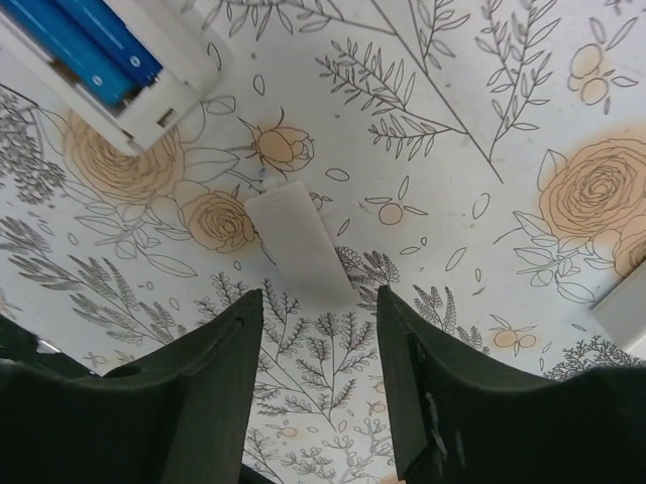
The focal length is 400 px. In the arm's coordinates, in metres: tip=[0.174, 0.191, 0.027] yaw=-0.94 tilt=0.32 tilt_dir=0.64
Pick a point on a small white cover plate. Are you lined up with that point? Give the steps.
Small white cover plate: at (298, 242)
Spot straight below the gripper: (320, 270)
Error right in the image ≈ -0.009 m
Error up in the image ≈ 0.014 m
Image right, in the arm's axes = (cos(yaw), sin(yaw)) = (cos(-0.94), sin(-0.94)) = (0.590, -0.808)
Image up, in the arm's axes = (-sin(yaw), cos(yaw)) = (0.808, 0.590)
Move = error right × image right + error up × image up = -0.009 × (0.590, -0.808) + 0.014 × (0.808, 0.590) = (0.006, 0.016) m
Target = tip + move = (0.174, 0.191) + (0.006, 0.016) = (0.180, 0.207) m
Length of the move = √(0.006² + 0.016²) = 0.017 m
Lined up (within 0.02 m)? 0.017 < 0.02, so yes
